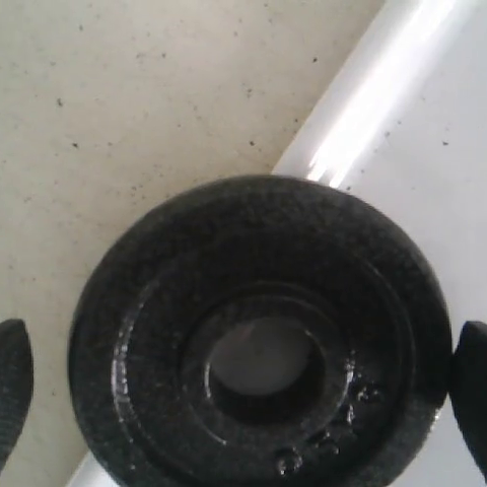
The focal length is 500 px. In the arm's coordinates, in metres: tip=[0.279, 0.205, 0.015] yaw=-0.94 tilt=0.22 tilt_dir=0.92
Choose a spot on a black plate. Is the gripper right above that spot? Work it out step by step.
Black plate: pixel (259, 346)
Where the gripper would land: (245, 342)
Gap right in the image ≈ 0.003 m
Gap up in the image ≈ -0.002 m
Image right, in the arm's axes = (cos(yaw), sin(yaw)) = (cos(-0.94), sin(-0.94)) = (0.590, -0.808)
Image up, in the arm's axes = (-sin(yaw), cos(yaw)) = (0.808, 0.590)
Move = gap right × image right + gap up × image up = 0.003 × (0.590, -0.808) + (-0.002) × (0.808, 0.590) = (0.000, -0.004) m
New position = tip + move = (0.279, 0.205) + (0.000, -0.004) = (0.279, 0.201) m
Distance to move = √(0.000² + (-0.004)²) = 0.004 m
Lined up (within 0.02 m)? 0.004 < 0.02, so yes
